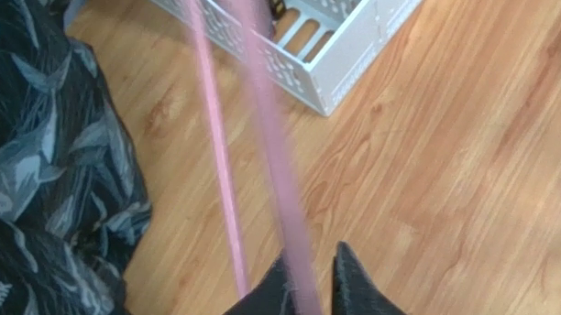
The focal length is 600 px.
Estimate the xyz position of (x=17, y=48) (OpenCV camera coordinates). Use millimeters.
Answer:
(-156, -65, 367)

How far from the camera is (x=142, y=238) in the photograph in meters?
0.536

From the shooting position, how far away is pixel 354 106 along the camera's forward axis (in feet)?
1.748

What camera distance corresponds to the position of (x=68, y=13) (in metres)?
0.632

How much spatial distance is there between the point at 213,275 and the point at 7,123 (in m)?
0.213

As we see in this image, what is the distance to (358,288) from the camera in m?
0.108

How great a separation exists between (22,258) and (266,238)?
8.33 inches

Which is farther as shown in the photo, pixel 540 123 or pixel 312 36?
pixel 312 36

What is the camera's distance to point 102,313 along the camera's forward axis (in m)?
0.405

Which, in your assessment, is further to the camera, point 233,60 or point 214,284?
point 233,60

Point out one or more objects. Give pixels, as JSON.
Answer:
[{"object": "hanger", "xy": [267, 119]}]

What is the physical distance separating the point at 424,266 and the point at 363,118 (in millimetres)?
141

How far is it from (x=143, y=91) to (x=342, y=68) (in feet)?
0.669

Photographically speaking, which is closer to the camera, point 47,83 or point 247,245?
point 47,83

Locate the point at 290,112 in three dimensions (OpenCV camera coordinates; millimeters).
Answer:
(10, -41, 545)

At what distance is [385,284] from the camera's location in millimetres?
474

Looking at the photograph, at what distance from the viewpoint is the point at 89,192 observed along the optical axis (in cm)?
43.5

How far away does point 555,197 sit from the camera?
1.528 ft
